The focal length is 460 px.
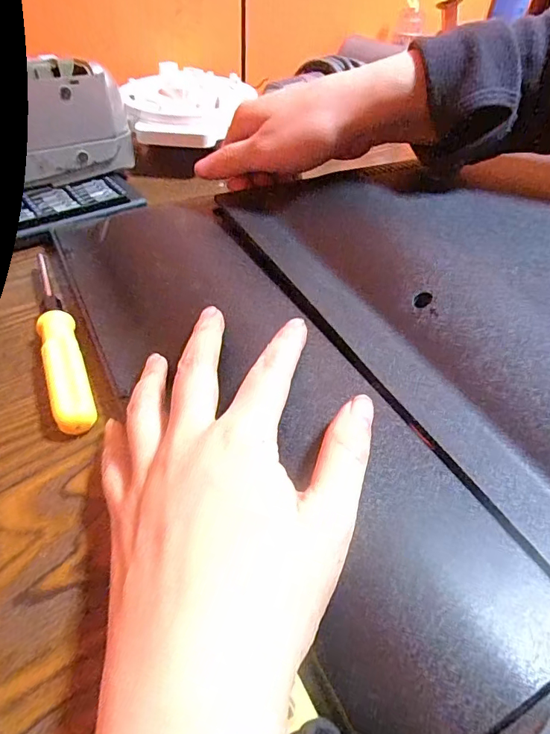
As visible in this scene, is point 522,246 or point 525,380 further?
point 522,246

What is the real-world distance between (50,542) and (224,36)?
636mm

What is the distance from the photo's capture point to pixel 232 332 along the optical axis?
8.64 inches

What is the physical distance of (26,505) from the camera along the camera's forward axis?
0.20 meters

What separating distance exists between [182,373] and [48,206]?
0.26 metres

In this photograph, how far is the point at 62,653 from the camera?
0.531ft

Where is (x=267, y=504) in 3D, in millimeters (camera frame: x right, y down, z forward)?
(-2, 43, 144)

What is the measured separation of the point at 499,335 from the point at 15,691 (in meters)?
0.22

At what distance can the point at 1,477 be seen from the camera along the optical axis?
21.0 centimetres

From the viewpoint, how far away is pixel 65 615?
171 mm

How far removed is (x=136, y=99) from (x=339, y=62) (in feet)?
0.84

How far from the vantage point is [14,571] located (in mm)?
180

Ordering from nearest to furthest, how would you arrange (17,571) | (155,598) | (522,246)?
(155,598), (17,571), (522,246)

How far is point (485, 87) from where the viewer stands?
0.23 metres

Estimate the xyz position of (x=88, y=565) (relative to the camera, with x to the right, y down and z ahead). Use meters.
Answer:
(-0.075, 0.079, 0.183)

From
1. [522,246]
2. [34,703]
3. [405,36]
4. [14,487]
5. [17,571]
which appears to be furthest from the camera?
[405,36]

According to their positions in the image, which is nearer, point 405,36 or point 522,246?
point 522,246

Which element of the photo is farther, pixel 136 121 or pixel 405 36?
pixel 405 36

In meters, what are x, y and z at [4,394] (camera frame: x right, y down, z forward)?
(-0.144, 0.015, 0.244)

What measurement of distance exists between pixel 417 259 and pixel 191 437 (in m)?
0.14

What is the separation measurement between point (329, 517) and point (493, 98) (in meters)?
0.22

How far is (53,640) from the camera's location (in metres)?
0.16

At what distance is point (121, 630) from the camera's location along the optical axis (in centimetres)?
12.9
